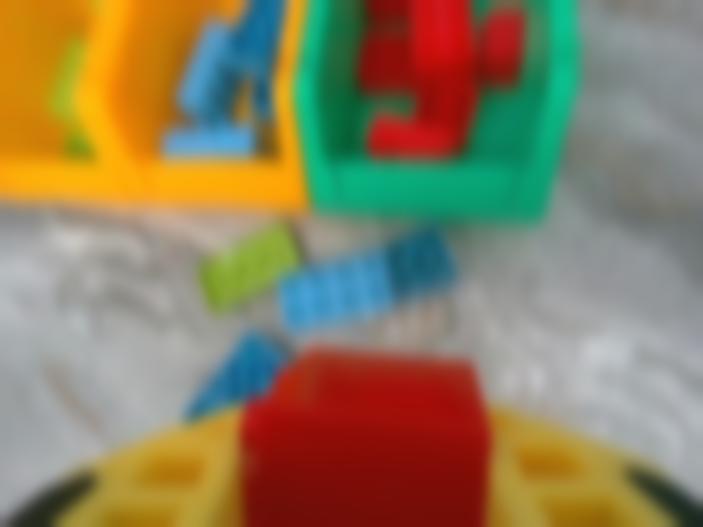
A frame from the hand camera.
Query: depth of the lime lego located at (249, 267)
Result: roughly 0.265 metres
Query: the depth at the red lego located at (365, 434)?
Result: roughly 0.062 metres
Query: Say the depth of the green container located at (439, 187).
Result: roughly 0.212 metres
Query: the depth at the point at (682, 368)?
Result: roughly 0.205 metres
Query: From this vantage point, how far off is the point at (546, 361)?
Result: roughly 0.220 metres
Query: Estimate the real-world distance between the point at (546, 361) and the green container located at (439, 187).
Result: roughly 0.106 metres
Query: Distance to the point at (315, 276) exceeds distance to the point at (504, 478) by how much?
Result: roughly 0.179 metres
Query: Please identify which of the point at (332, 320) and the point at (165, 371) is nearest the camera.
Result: the point at (332, 320)
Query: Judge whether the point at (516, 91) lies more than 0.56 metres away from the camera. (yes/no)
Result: no
